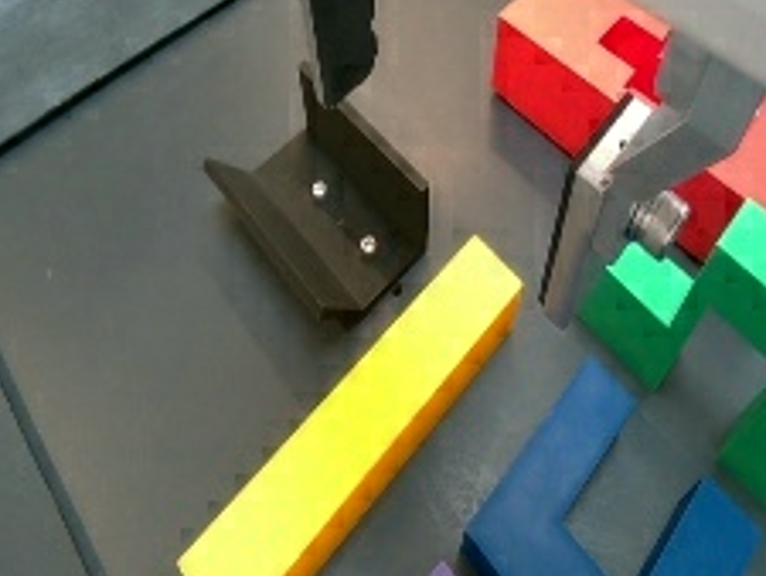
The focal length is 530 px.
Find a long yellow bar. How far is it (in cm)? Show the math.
Pixel: (263, 550)
Edges: (314, 411), (390, 478)
Size in the image = sqrt((390 - 314)^2 + (478 - 411)^2) = 101 px
Real size ≈ 4.8 cm
Distance from the camera = focal length * real size / size in the image = 530 * 4.8 / 101 = 25.2 cm
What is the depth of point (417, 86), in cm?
42.5
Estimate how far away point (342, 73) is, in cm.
18.3
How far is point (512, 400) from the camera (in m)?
0.310
